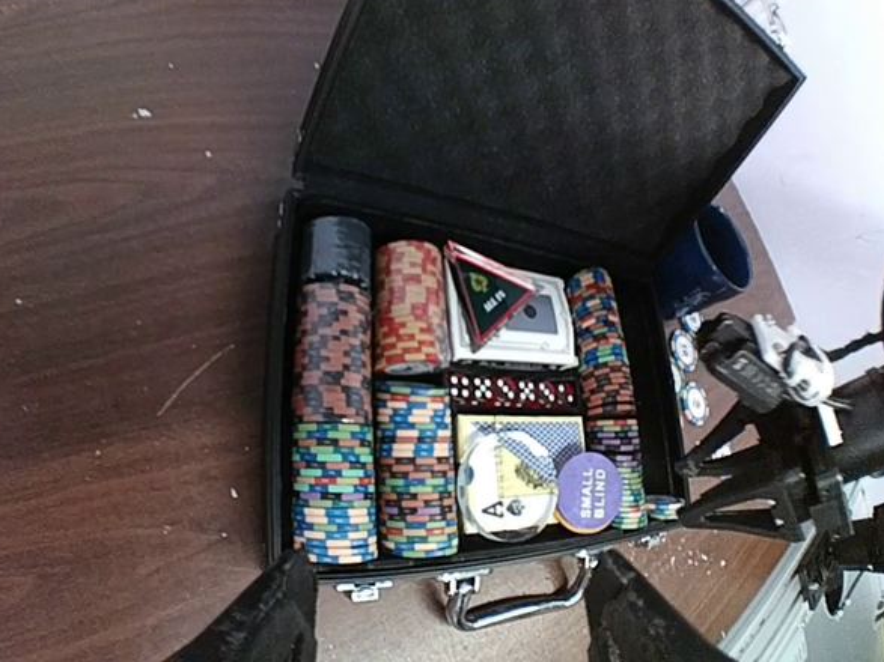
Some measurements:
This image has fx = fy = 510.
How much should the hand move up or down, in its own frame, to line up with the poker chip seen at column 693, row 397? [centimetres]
down 15.6 cm
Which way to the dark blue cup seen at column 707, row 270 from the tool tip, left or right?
right
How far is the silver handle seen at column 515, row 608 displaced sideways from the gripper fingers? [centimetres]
right 3.8 cm
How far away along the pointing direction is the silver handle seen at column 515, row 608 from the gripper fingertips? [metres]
0.107 m
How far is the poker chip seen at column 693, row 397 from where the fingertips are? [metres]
0.399 m
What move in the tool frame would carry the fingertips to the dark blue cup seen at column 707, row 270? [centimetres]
right 20.2 cm, down 3.1 cm and forward 28.6 cm
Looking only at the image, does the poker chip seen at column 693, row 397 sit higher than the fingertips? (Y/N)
Y
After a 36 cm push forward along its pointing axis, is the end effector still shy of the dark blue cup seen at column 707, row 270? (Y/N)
N
